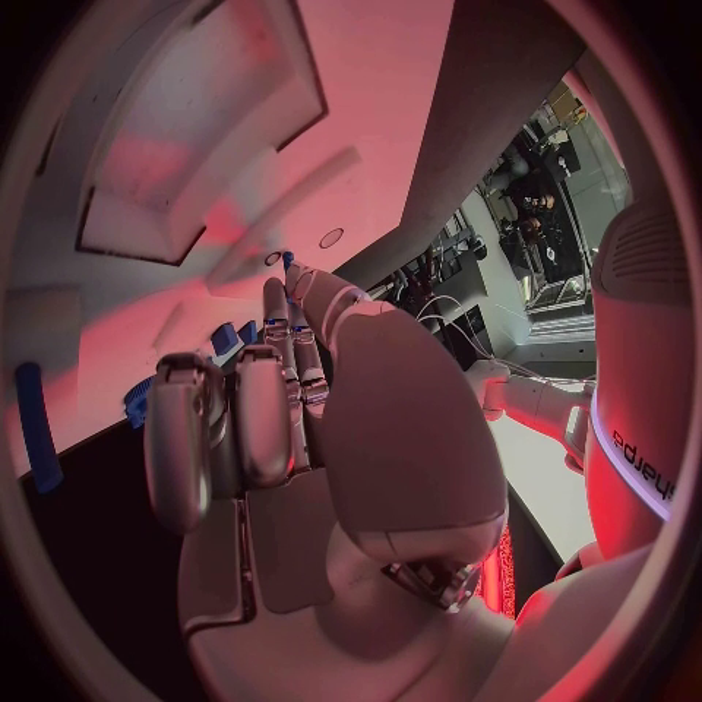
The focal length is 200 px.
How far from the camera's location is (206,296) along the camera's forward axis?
0.111 meters

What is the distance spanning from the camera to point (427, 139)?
100 mm

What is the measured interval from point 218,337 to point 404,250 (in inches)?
15.49

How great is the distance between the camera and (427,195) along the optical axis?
19.5 cm

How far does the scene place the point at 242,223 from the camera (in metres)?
0.082

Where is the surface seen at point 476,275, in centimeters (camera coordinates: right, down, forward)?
(97.0, -44.9, 124.0)

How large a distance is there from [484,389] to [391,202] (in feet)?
1.338

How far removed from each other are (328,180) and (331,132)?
0.023 metres

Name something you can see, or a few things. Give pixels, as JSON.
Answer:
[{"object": "blue bar", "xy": [37, 427]}]

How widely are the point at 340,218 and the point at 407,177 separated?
0.223 ft

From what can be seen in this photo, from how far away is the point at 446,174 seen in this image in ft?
0.543

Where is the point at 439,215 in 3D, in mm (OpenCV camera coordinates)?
(170, -196, 302)

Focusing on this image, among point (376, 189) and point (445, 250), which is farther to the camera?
point (445, 250)

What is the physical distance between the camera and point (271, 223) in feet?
0.302

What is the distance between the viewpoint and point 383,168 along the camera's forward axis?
0.110m

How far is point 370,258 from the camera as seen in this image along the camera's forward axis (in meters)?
0.316

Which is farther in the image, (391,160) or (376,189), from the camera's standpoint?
(376,189)
